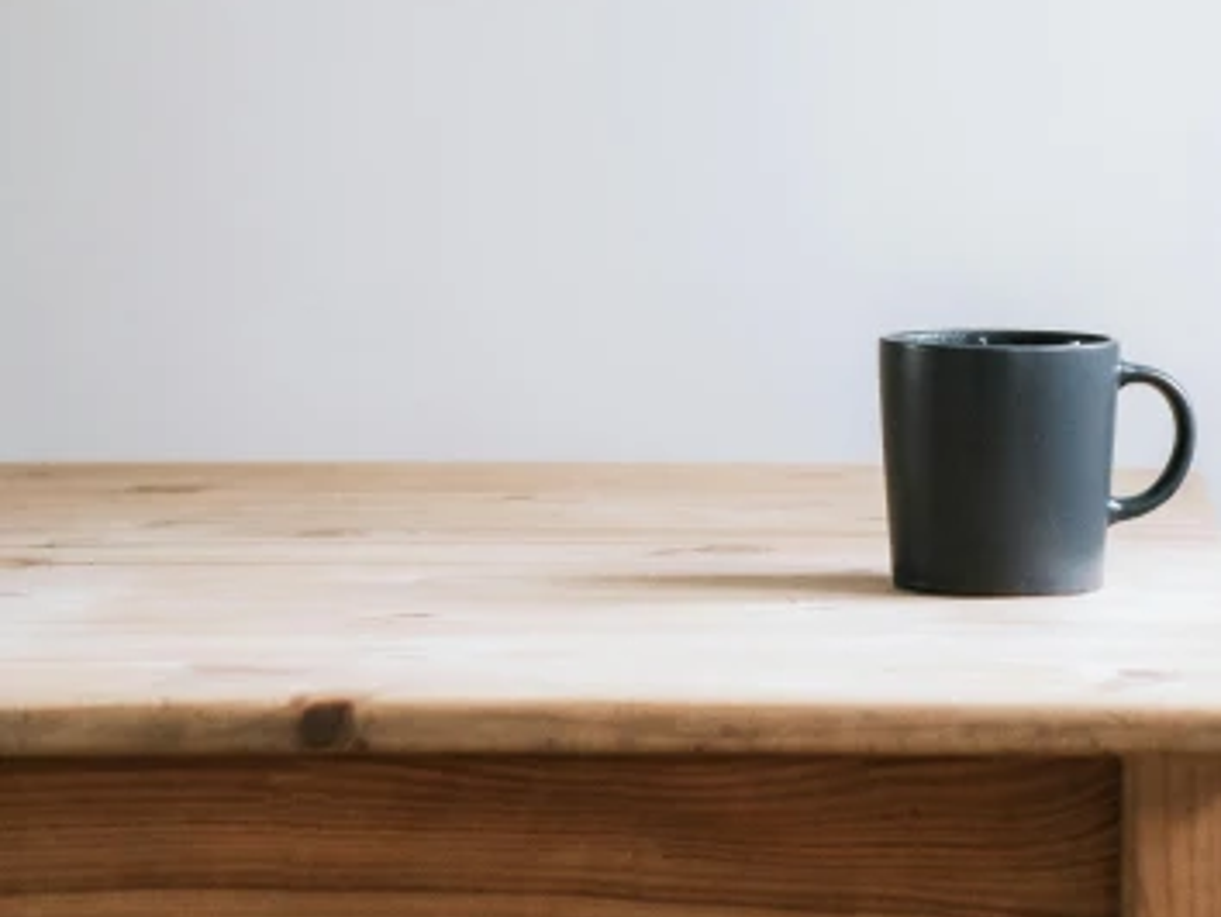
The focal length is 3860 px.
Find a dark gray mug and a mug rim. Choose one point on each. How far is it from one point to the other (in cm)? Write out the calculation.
Dark gray mug: pixel (1012, 460), depth ≈ 125.7 cm
Mug rim: pixel (1001, 339), depth ≈ 136.2 cm
Gap in the image plane ≈ 2.8 cm
Depth gap = 136.2 − 125.7 = 10.5 cm
Straight-line distance = √(gap in the image plane² + depth gap²) = √(2.8² + 10.5²) = 10.9 cm
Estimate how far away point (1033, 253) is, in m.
1.762
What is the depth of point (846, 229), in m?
1.767
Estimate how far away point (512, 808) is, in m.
1.135
